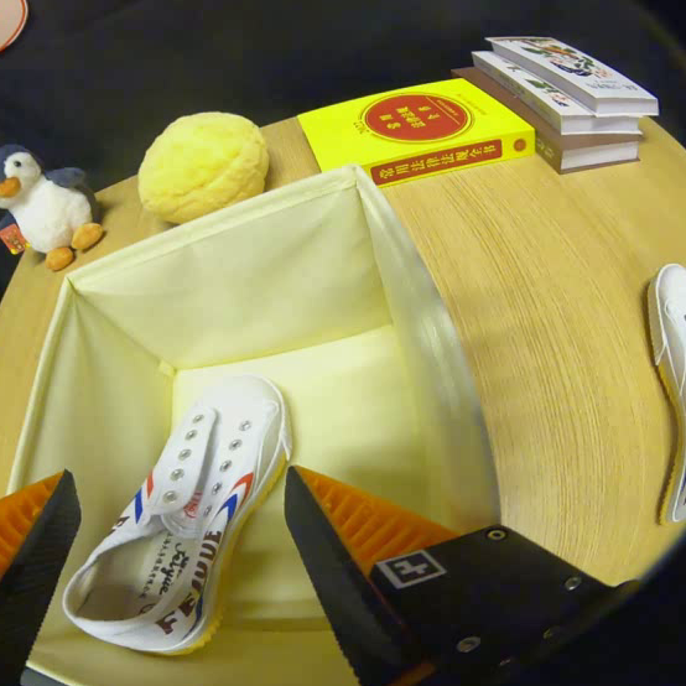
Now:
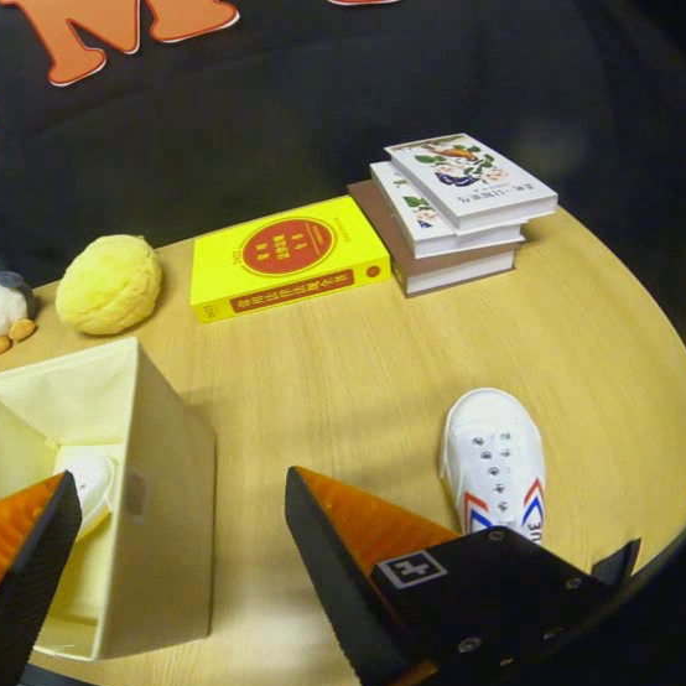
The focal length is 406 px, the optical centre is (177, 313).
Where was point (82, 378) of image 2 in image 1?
[250, 242]
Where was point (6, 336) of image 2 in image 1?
[69, 246]
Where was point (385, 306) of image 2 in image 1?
[543, 181]
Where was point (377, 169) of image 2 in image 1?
[482, 56]
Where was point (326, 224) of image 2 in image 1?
[451, 99]
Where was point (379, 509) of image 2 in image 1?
on the gripper
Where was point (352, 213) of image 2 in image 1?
[474, 92]
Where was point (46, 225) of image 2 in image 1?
[97, 128]
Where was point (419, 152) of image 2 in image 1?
[522, 45]
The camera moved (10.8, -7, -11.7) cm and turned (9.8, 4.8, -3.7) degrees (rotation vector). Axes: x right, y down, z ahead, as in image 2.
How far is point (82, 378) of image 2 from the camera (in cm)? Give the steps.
In image 1: (250, 242)
Lens distortion: too large to triangulate
Depth by eye: about 34.7 cm
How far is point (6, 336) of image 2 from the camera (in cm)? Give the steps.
In image 1: (69, 246)
Lens distortion: too large to triangulate
Depth by eye: about 72.4 cm
